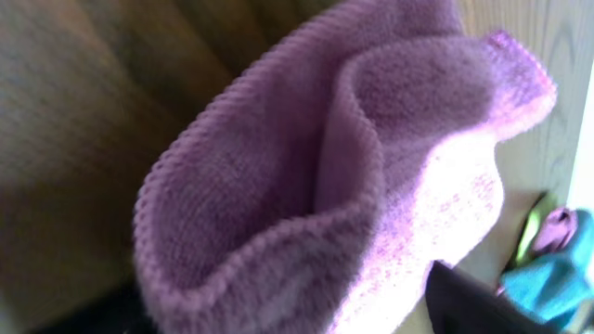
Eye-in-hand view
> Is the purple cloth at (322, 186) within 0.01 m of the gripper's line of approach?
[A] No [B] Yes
[A] No
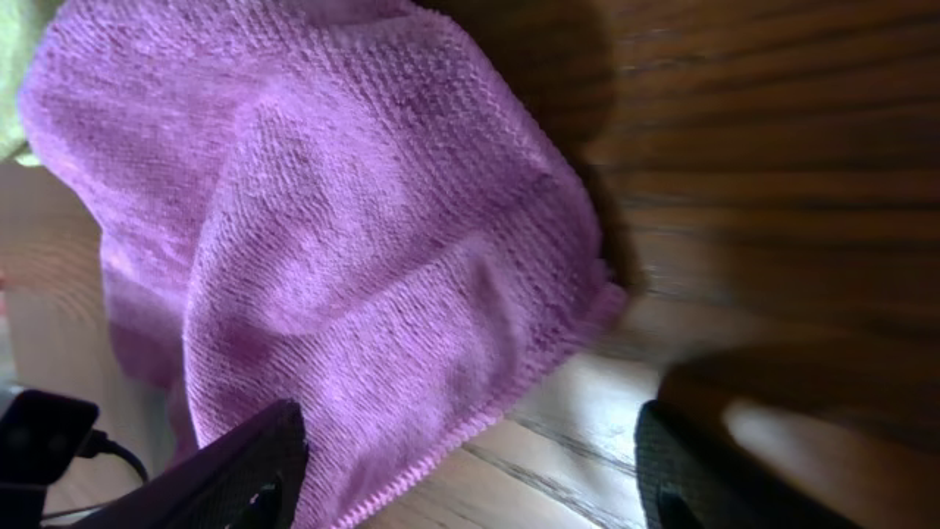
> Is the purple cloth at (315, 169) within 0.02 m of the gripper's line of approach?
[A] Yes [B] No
[B] No
